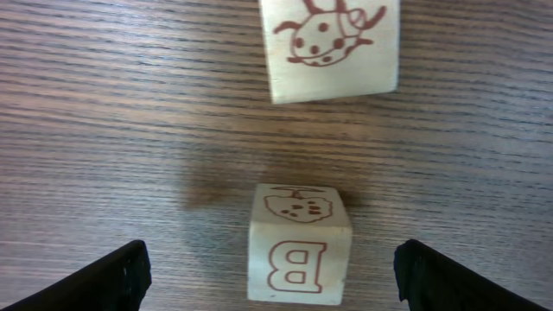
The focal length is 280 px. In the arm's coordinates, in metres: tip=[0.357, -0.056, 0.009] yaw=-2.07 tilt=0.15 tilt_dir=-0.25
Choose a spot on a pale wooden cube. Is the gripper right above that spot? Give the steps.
Pale wooden cube: pixel (300, 225)
Spot straight below the gripper: (274, 255)
Gap right in the image ~ 0.007 m
Gap up in the image ~ 0.018 m
Image right, in the arm's axes = (cos(yaw), sin(yaw)) = (cos(-2.07), sin(-2.07)) = (-0.479, -0.878)
Image up, in the arm's axes = (-sin(yaw), cos(yaw)) = (0.878, -0.479)
Move = gap right * image right + gap up * image up = 0.007 * (-0.479, -0.878) + 0.018 * (0.878, -0.479) = (0.012, -0.015) m
Target = tip + move = (0.357, -0.056) + (0.012, -0.015) = (0.369, -0.071) m
Distance to move = sqrt(0.012**2 + (-0.015)**2) = 0.019 m
Lined up (within 0.02 m)? 0.019 < 0.02, so yes
